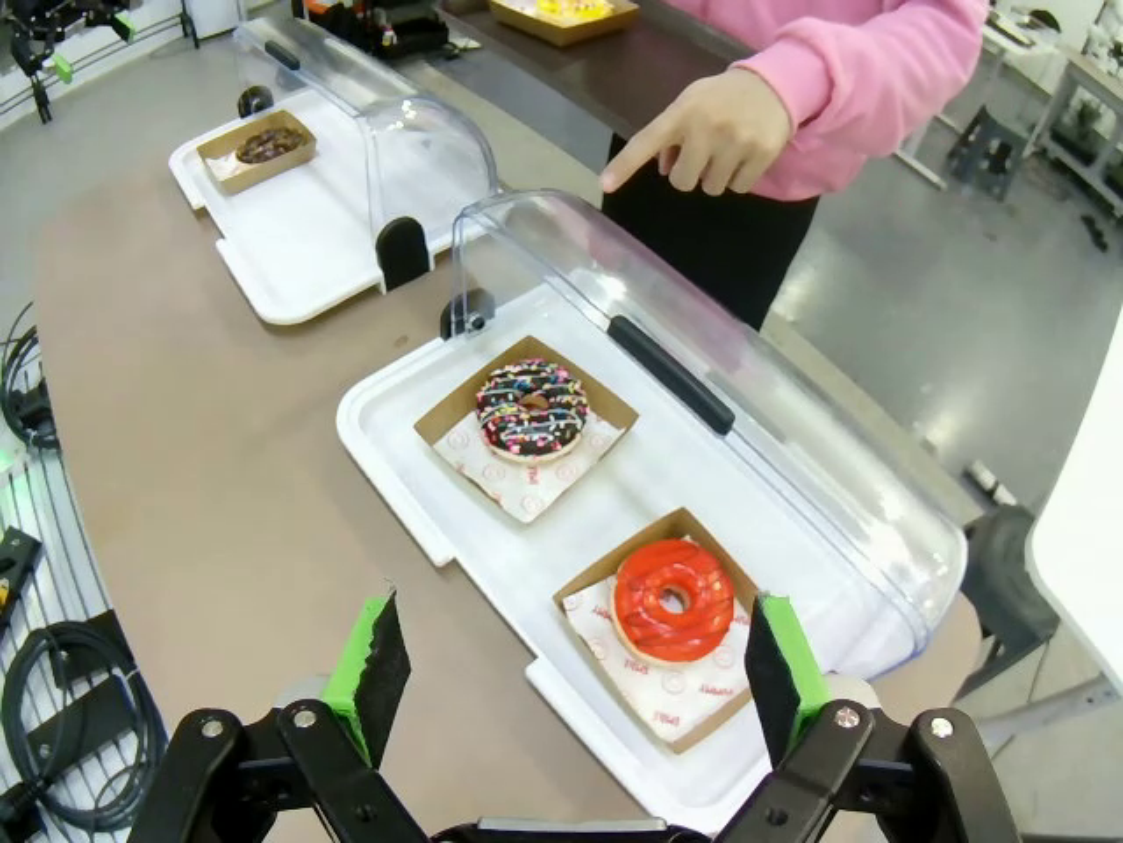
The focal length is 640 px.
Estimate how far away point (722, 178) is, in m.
0.384
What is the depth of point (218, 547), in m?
0.468
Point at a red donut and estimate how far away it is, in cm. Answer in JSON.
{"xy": [676, 566], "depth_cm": 45.0}
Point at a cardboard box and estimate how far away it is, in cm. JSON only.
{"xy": [220, 148], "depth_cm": 73.9}
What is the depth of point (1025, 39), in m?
1.826
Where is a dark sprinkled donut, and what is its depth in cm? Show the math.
Pixel: (532, 404)
Edge pixels: (478, 409), (588, 409)
Span in the image = 588 - 478 = 110 px
Physical span ~ 9.1 cm
Depth = focal length * physical span / span in the image = 640 * 9.1 / 110 = 52.9 cm
